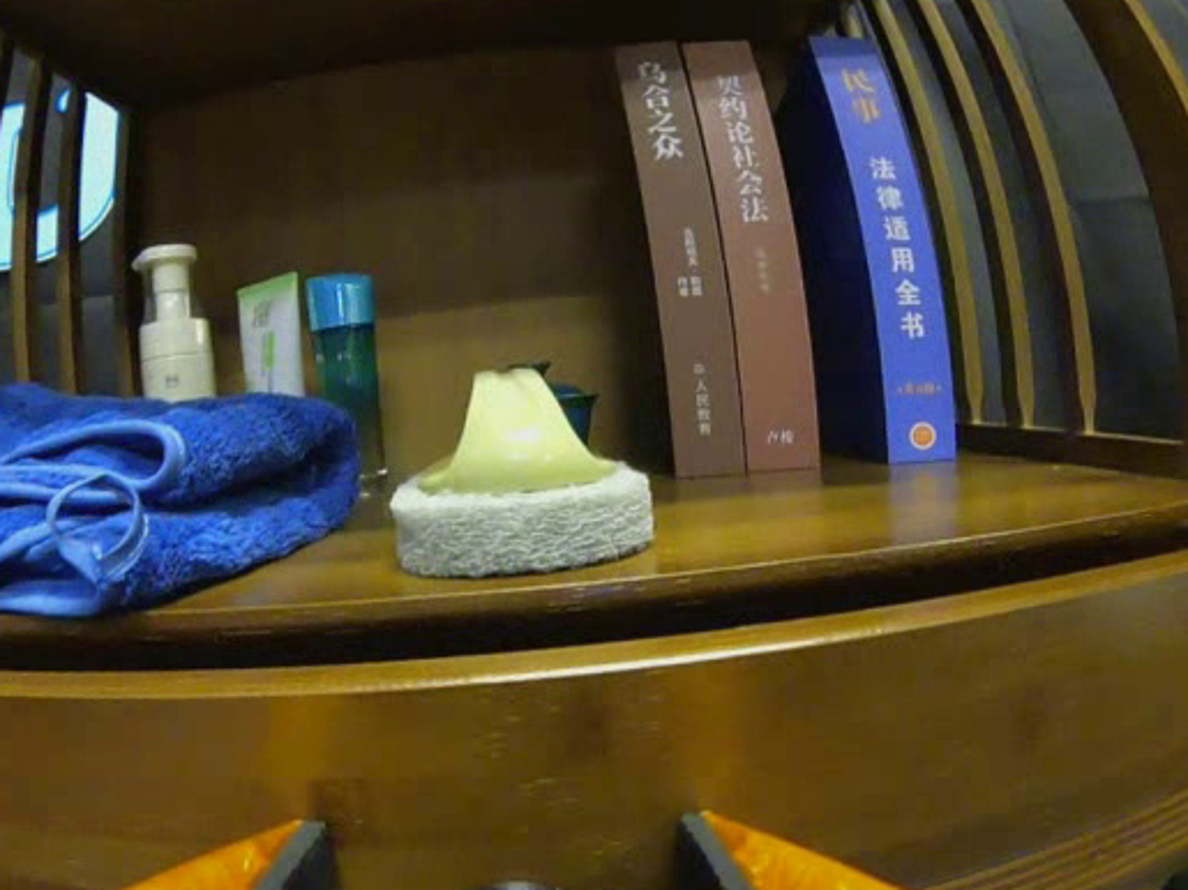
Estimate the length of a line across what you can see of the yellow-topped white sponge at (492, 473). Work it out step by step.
Real size ~ 6.0 cm
Edges: (412, 477), (631, 467)
Size in pixels = sqrt((631 - 412)**2 + (477 - 467)**2) = 219 px
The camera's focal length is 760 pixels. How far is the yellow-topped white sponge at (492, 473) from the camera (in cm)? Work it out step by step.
Depth = focal length * real size / size in pixels = 760 * 6.0 / 219 = 20.8 cm
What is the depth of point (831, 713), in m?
0.137
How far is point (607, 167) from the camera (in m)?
0.483
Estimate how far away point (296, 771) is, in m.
0.138
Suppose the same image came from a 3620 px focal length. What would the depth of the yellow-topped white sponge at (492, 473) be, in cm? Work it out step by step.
Depth = focal length * real size / size in pixels = 3620 * 6.0 / 219 = 99.2 cm
